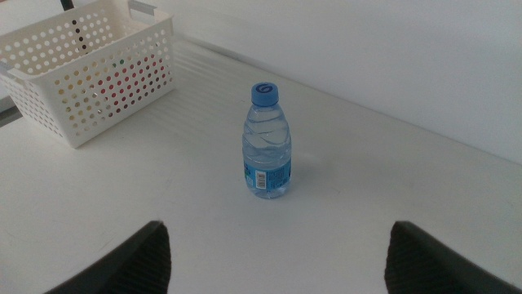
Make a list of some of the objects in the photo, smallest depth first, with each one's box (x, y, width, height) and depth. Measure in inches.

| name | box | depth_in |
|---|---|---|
| blue plastic water bottle | [242, 82, 49, 116] | 17.4 |
| white plastic basket | [0, 0, 174, 148] | 20.9 |

